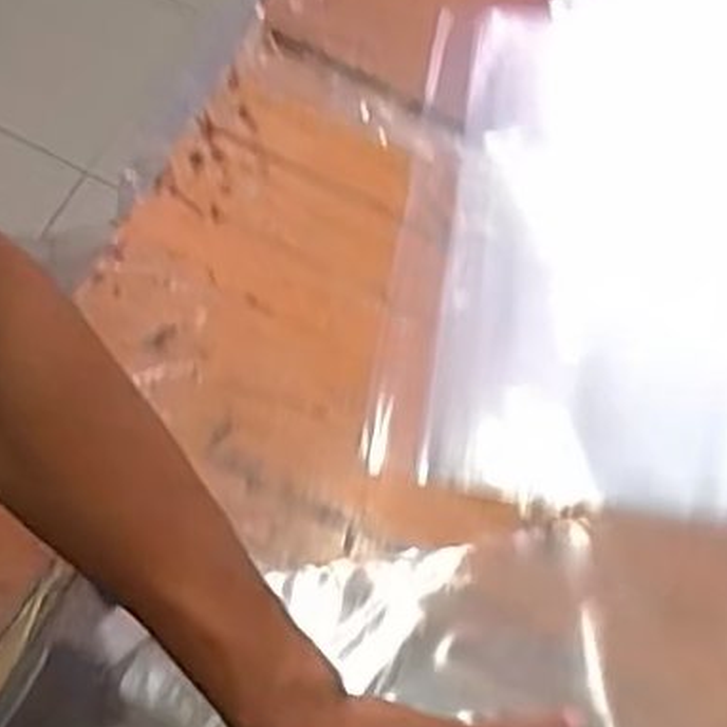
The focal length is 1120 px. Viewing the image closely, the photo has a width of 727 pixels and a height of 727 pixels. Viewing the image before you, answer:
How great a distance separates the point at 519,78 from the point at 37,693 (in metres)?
0.44

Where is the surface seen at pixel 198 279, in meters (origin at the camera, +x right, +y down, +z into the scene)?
(-0.093, -0.045, 0.628)

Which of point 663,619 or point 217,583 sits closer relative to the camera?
point 217,583

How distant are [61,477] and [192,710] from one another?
168 millimetres

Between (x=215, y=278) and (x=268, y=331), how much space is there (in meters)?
0.04

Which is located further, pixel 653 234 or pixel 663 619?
pixel 653 234

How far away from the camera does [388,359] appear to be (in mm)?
608

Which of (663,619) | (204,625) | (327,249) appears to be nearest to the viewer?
(204,625)

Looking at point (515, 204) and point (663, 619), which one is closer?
point (663, 619)

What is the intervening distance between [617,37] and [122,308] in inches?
12.76

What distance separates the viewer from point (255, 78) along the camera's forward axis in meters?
0.67

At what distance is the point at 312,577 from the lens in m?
0.57

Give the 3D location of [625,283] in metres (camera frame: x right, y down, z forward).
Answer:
(0.150, -0.044, 0.661)

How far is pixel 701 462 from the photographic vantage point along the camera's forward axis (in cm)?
63.5

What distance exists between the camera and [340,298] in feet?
2.05

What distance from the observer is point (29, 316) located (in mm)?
424

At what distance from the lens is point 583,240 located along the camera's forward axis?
0.67 m

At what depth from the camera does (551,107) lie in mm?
680

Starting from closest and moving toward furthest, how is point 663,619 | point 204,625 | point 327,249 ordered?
point 204,625 → point 663,619 → point 327,249

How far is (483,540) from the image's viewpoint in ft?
1.90

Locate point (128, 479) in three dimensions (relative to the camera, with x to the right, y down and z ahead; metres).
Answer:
(-0.095, 0.047, 0.443)

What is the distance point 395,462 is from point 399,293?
96 millimetres

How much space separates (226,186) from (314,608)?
0.24 m
